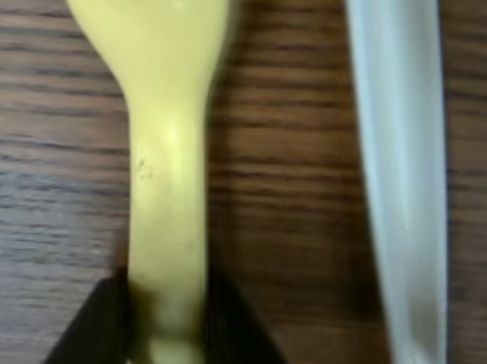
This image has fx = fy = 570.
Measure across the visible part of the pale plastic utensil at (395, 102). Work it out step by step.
Physical size: about 1.2 cm
Edges: (357, 106), (442, 98)
Size in the image = sqrt((442 - 357)^2 + (106 - 98)^2) = 85 px
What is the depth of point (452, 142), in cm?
8.3
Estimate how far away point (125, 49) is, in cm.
7.4
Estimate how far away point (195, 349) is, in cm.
8.6
